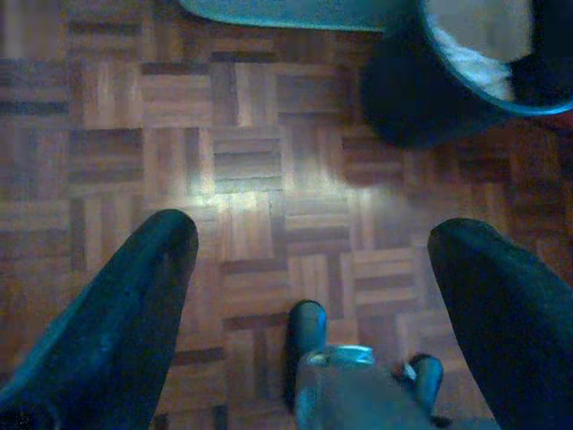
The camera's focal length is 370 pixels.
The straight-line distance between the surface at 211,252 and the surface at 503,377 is 59.5 centimeters.
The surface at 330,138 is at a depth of 69.9 centimeters.
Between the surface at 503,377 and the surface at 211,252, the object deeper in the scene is the surface at 211,252.
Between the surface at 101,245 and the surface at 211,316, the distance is 22.0 centimeters.
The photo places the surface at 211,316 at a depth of 62.3 centimeters.
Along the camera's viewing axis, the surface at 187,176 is 64.8 centimeters out.
